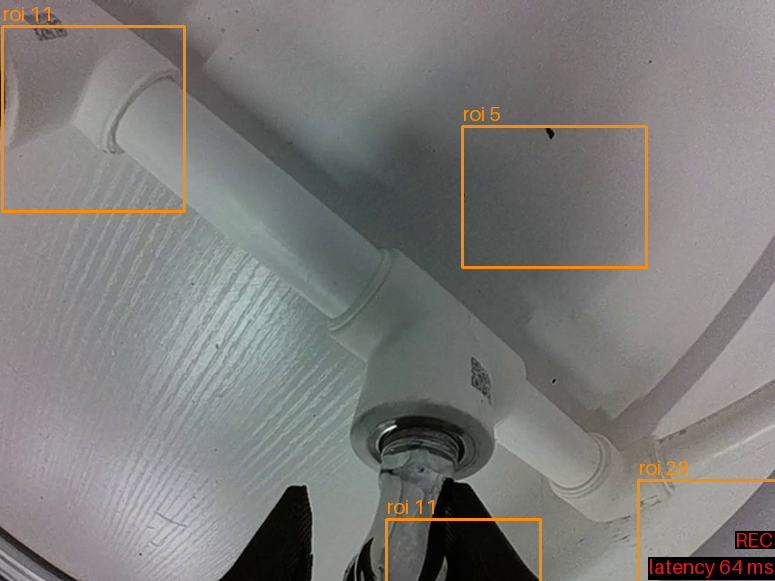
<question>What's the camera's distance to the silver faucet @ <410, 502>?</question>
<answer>3.2 inches.</answer>
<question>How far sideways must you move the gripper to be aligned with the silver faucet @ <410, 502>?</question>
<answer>Right 0.2 inches.</answer>
